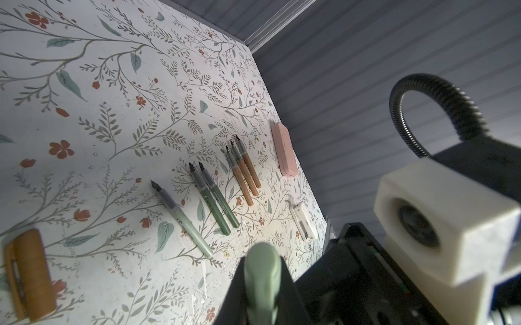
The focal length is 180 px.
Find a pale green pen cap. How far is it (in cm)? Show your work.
Location: (263, 264)
Edge pixels: (244, 283), (280, 283)
Span in pixels = 280 - 244 = 36 px
True span ≈ 1.3 cm
Distance from the camera = focal length · true span / span in pixels = 180 · 1.3 / 36 = 6.5 cm
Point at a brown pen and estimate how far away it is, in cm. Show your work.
Location: (243, 152)
Edge pixels: (235, 135), (259, 188)
Span in pixels = √((259 - 235)² + (188 - 135)²) = 58 px
True span ≈ 12.1 cm
Distance from the camera = focal length · true span / span in pixels = 180 · 12.1 / 58 = 37.6 cm
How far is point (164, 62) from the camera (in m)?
0.30
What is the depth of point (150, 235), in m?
0.20
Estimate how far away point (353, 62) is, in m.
0.60
